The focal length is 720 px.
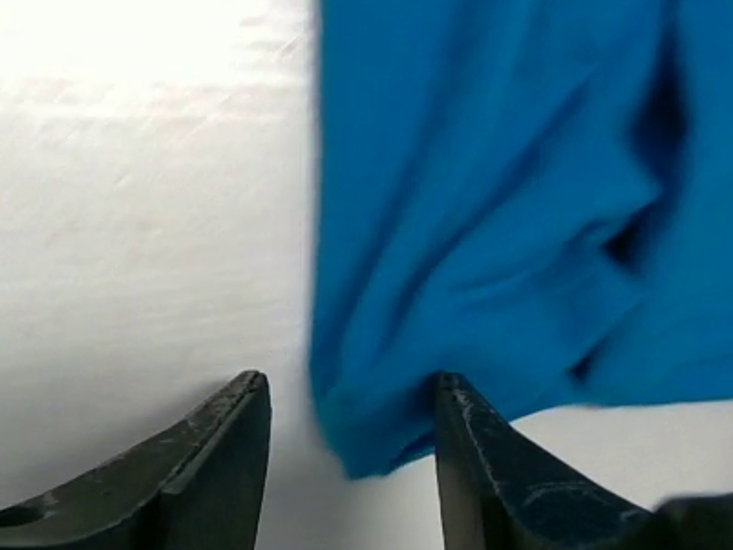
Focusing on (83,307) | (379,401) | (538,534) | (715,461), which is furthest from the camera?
(715,461)

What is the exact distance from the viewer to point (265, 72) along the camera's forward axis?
15.9 centimetres

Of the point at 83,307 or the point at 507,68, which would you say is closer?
the point at 83,307

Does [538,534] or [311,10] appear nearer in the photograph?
[538,534]

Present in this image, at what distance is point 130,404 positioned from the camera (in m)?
0.151

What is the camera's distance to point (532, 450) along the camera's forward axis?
98 millimetres

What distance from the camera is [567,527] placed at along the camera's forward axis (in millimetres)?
69

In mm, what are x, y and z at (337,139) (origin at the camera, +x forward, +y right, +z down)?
(163, -7, -30)

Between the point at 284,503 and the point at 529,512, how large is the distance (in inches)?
4.02

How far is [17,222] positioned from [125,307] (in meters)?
0.027

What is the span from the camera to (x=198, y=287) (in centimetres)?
15.6

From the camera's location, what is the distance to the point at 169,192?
15.2cm

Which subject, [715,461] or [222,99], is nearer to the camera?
[222,99]

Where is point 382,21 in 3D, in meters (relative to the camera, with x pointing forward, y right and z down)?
(0.162, 0.004, -0.057)

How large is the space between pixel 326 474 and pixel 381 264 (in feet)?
0.170

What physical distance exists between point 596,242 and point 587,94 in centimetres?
3.7

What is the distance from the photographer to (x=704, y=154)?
0.177 meters

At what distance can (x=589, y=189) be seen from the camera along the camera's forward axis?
0.169m

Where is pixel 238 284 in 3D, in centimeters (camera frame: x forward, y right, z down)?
(15.9, -2.8, 0.2)

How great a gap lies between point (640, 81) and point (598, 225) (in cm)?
4.2

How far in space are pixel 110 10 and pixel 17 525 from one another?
0.364ft

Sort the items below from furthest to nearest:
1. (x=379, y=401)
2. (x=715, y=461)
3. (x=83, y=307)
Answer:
(x=715, y=461) → (x=379, y=401) → (x=83, y=307)

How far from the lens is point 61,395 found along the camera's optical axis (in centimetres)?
14.6
